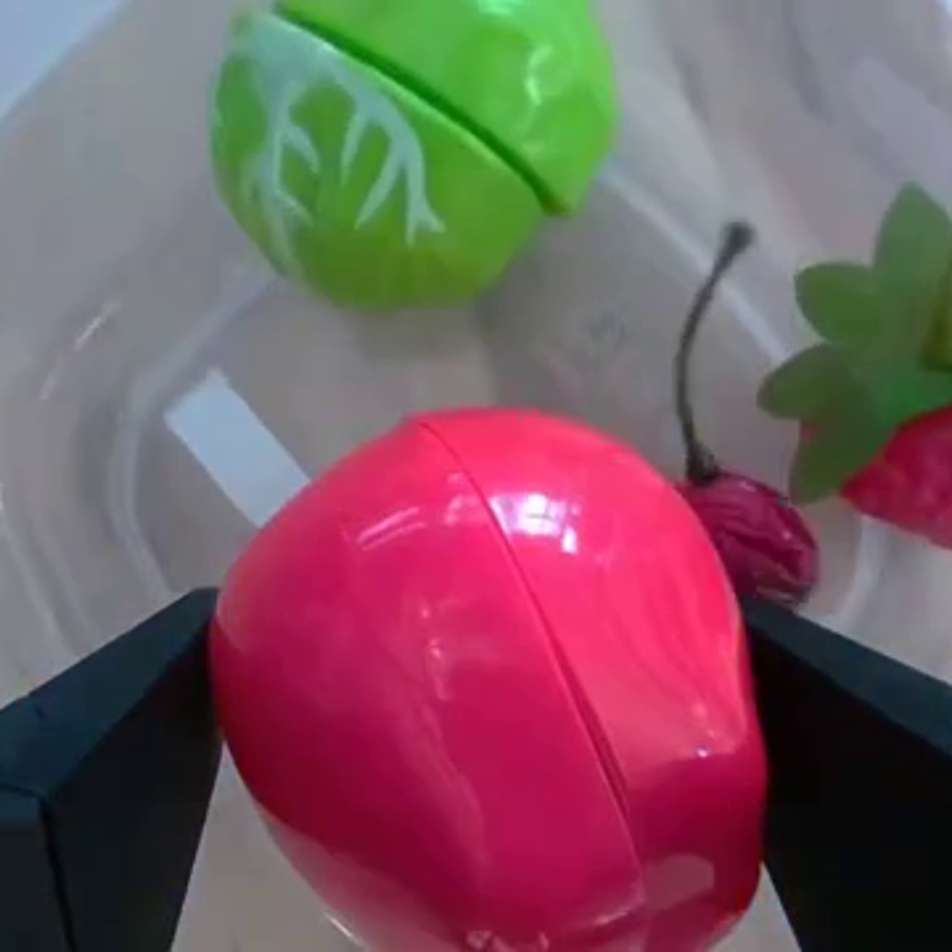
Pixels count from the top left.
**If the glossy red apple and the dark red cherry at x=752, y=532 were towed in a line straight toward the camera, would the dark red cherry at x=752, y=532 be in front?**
No

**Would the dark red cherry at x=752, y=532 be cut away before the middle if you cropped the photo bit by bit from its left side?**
No

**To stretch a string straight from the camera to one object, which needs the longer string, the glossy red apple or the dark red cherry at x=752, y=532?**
The dark red cherry

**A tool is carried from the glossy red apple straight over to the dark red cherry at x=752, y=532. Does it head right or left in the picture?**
Right

